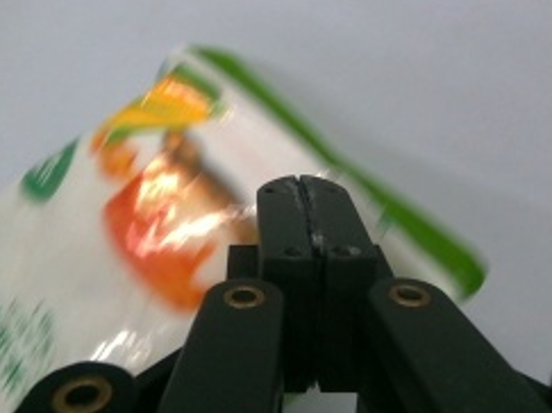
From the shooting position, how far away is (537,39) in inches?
7.21

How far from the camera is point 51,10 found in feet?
0.78

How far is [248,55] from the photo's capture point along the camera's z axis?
0.20 m

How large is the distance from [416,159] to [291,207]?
0.09 metres

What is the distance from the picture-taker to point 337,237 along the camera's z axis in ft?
0.28

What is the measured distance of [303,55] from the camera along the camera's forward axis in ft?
0.66

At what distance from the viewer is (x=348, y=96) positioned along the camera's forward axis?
7.42 inches

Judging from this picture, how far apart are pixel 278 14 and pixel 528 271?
14.0 centimetres

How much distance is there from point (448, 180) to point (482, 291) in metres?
0.04

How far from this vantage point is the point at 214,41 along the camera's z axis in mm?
211

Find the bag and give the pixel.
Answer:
(119, 230)

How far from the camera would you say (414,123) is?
0.18 meters

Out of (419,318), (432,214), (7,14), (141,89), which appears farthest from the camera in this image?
(7,14)

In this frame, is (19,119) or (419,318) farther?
(19,119)

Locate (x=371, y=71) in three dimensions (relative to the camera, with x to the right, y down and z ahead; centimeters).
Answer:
(3.7, -5.2, 19.1)

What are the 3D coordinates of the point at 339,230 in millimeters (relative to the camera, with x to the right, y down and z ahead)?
(11, 4, 88)

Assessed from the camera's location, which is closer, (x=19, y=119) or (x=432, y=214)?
(x=432, y=214)

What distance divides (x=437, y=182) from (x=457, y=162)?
1.1 cm
